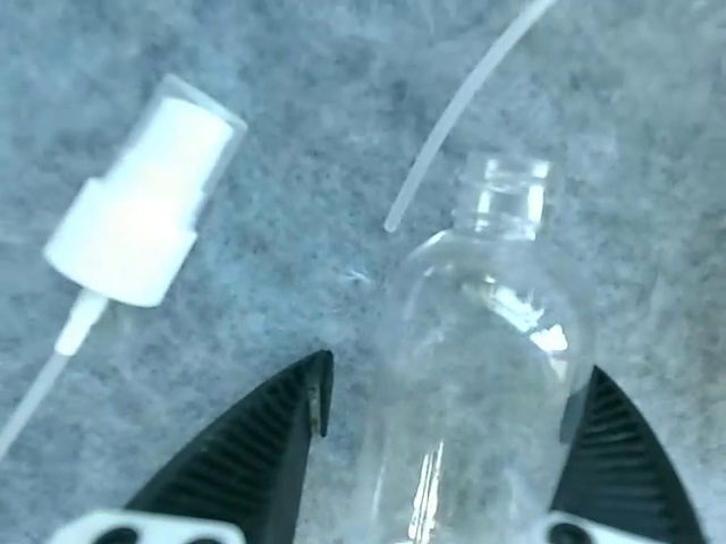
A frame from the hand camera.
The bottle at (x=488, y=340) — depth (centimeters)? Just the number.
12.4

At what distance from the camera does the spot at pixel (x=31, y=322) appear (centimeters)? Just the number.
11.2

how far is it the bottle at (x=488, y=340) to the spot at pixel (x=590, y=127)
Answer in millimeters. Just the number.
54

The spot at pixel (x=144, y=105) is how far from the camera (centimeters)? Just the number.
10.6

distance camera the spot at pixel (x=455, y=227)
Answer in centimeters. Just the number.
11.8

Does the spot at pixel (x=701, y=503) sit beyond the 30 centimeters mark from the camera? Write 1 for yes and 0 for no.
0

